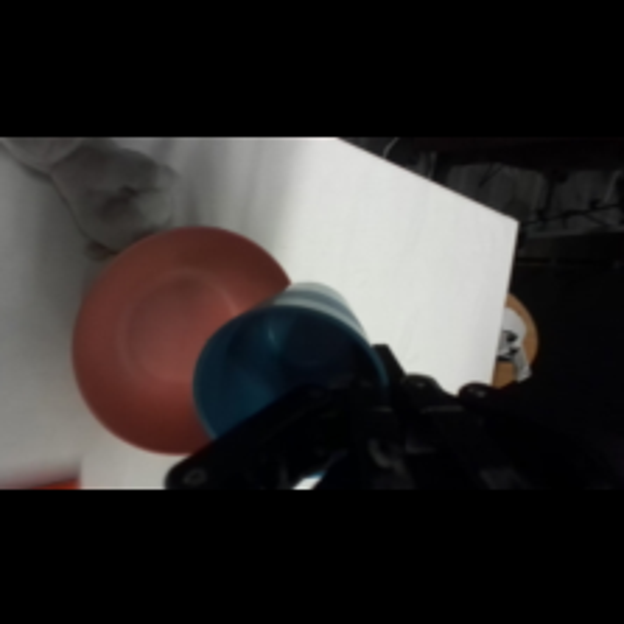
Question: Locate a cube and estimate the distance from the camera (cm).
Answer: Not in this picture

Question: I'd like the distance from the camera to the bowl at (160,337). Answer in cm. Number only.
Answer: 29.2

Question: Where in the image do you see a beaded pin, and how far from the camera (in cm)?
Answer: No beaded pin visible

